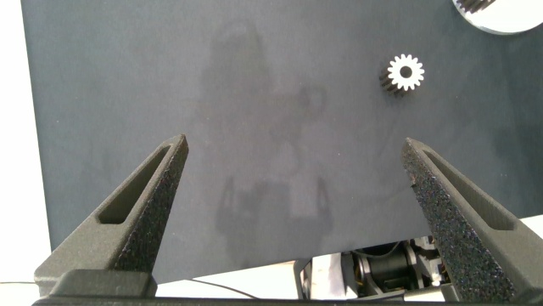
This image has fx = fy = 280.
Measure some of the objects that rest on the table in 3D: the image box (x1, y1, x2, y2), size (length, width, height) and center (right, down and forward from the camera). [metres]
- small metal gear: [379, 54, 424, 95]; [0.042, 0.040, 0.025]; [0.156, -0.092, 0.331] m

